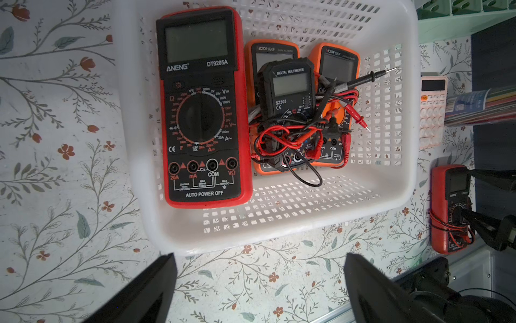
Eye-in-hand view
In terms of horizontal position, is the red-cased multimeter at pixel (207,157) to the right of the gripper?
=> No.
Should the gripper be moved down or up in the picture so that it moves away from the red-cased multimeter at pixel (207,157)?
=> down
In the photo, does the white basket at pixel (373,26) lie right or left of the red-cased multimeter at pixel (207,157)?
=> right
Across the image, toward the white basket at pixel (373,26), which way does the orange multimeter at pixel (264,51) need to go? Left or right?
=> right
If the gripper has to get away from the white basket at pixel (373,26), which way should it move vertically in the image, down or up?
=> down
Is the white basket at pixel (373,26) at a smaller or larger distance from the camera than the red-cased multimeter at pixel (207,157)? Say closer or farther.
=> farther
Judging by the image, which way, down or up, should the red-cased multimeter at pixel (207,157) go to reach the orange multimeter at pixel (264,51)?
=> up
